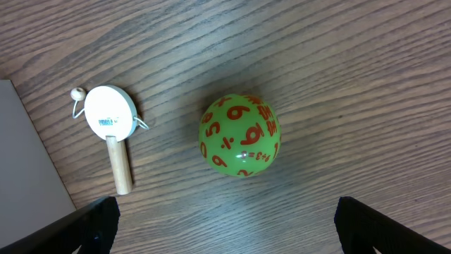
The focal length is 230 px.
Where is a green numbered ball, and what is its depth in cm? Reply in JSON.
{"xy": [240, 126], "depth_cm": 15.3}
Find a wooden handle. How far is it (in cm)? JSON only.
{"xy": [116, 147], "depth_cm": 20.6}
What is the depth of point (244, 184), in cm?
23.2
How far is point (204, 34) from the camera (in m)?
0.198
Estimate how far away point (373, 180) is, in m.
0.232
